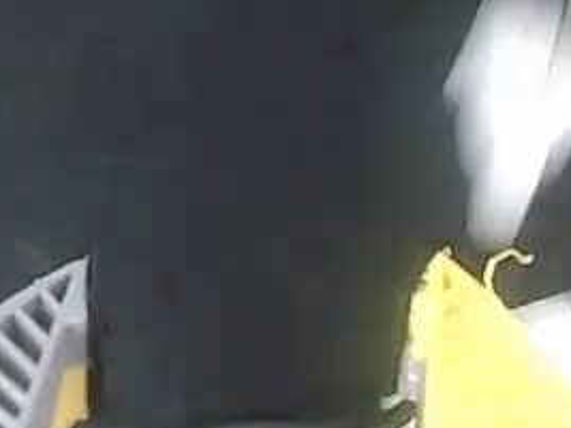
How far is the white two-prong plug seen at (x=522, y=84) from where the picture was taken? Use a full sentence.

The estimated depth of the white two-prong plug seen at (x=522, y=84) from the camera is 10.7 inches.

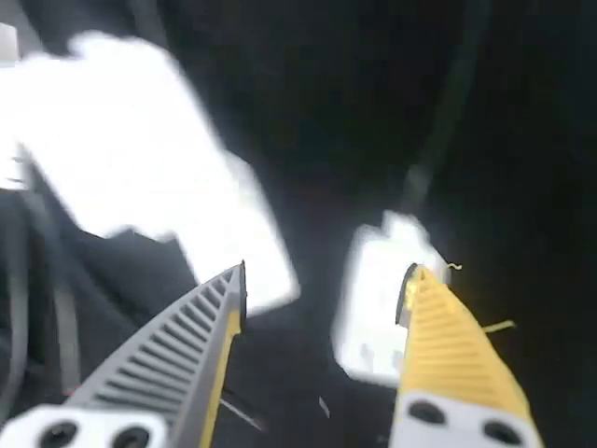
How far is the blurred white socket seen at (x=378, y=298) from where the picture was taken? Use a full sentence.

The estimated depth of the blurred white socket seen at (x=378, y=298) from the camera is 6.5 inches.

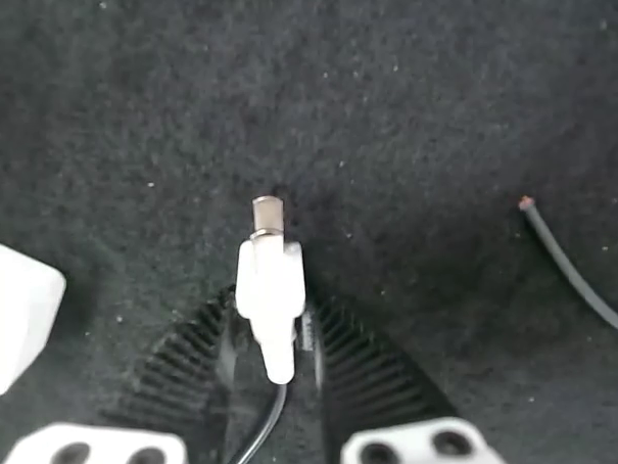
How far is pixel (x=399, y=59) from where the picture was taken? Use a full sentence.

The estimated depth of pixel (x=399, y=59) from the camera is 3.5 inches.

